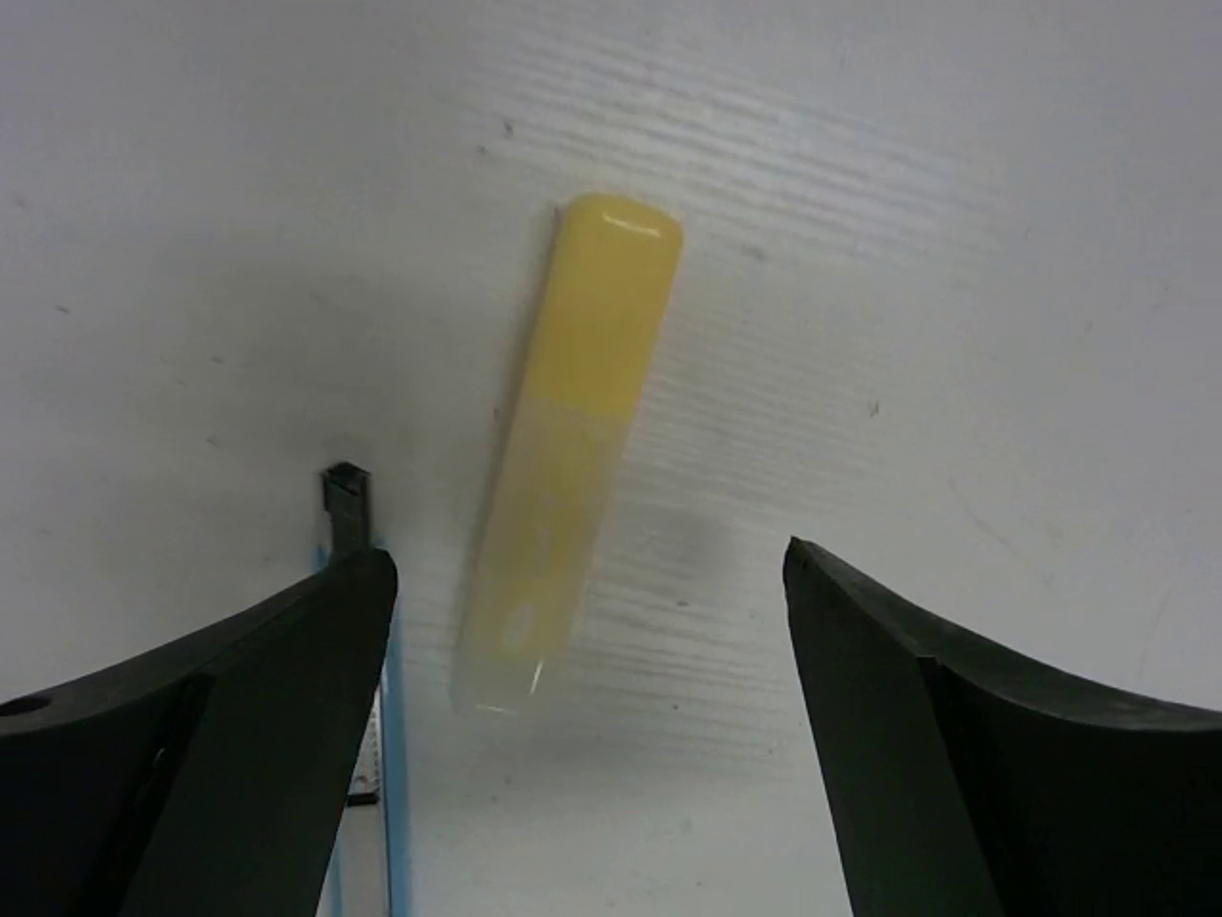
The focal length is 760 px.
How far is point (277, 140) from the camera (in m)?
0.144
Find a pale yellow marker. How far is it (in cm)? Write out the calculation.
Position in the image: (573, 449)
Edge pixels: (491, 706), (629, 200)
Size in pixels = sqrt((629 - 491)**2 + (706 - 200)**2) = 524 px
Real size ~ 12.1 cm
Depth = focal length * real size / size in pixels = 760 * 12.1 / 524 = 17.5 cm
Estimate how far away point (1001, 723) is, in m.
0.066
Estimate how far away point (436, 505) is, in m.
0.168
